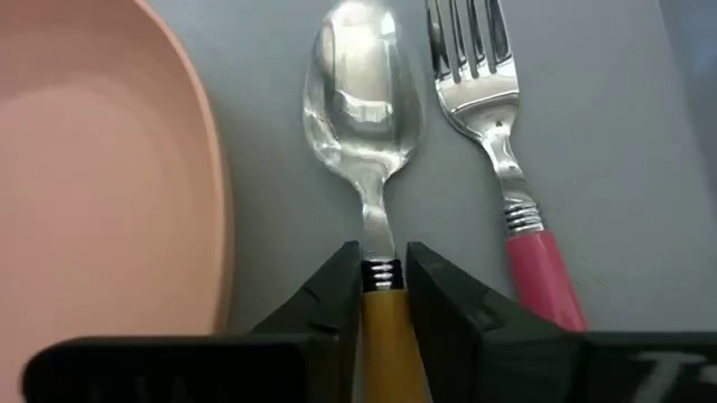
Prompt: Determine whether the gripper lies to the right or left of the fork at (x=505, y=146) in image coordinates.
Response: Left.

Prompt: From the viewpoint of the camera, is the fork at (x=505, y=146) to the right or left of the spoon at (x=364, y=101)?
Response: Right.

